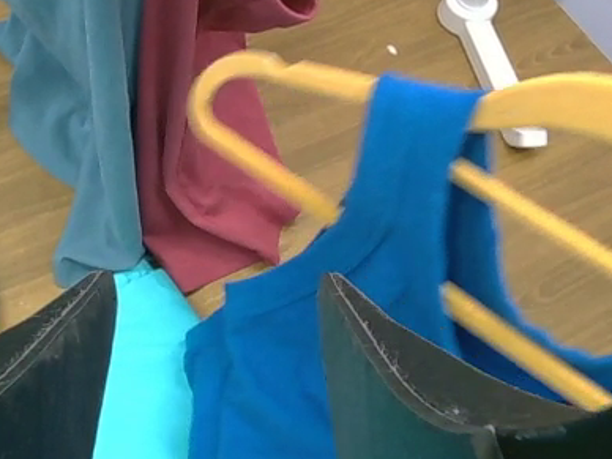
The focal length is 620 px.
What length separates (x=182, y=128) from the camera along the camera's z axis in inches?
17.05

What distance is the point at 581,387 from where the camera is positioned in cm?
28.0

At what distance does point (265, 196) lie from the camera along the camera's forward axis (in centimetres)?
53.3

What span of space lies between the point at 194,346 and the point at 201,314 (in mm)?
67

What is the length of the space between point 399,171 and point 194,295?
0.918 ft

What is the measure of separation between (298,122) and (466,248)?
0.341 metres

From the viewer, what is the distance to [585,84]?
0.748 feet

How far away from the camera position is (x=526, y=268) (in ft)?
1.900

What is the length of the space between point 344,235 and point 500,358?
93 mm

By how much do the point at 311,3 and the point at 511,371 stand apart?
0.239 metres

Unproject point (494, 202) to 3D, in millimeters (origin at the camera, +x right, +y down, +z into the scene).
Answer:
(80, -12, 275)

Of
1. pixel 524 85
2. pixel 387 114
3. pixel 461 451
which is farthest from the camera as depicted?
pixel 387 114

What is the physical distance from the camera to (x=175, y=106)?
1.324 feet

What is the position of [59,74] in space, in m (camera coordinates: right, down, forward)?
(-0.231, -0.145, 0.553)

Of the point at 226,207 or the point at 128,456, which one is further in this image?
the point at 226,207

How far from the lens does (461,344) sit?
12.37 inches

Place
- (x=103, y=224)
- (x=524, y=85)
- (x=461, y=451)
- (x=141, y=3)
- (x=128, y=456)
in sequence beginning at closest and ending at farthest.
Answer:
(x=461, y=451) → (x=524, y=85) → (x=141, y=3) → (x=128, y=456) → (x=103, y=224)

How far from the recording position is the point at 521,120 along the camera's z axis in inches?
9.76

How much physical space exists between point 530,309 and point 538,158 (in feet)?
0.536

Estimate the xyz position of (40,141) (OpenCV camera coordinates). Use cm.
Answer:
(-24.4, -8.1, 54.3)

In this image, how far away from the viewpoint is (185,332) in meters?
0.470

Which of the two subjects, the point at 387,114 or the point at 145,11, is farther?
the point at 145,11
